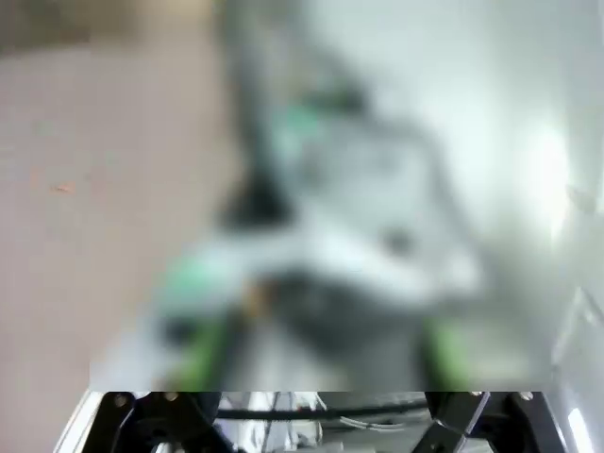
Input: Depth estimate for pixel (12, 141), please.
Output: about 266 mm
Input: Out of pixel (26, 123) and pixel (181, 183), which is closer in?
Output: pixel (26, 123)
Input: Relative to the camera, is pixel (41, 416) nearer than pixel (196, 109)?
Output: yes
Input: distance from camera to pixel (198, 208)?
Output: about 670 mm
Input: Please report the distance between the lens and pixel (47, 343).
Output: about 287 mm
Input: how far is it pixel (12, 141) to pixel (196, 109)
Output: about 464 mm
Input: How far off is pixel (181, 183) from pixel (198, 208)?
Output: about 70 mm
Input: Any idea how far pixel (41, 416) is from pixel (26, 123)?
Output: about 325 mm
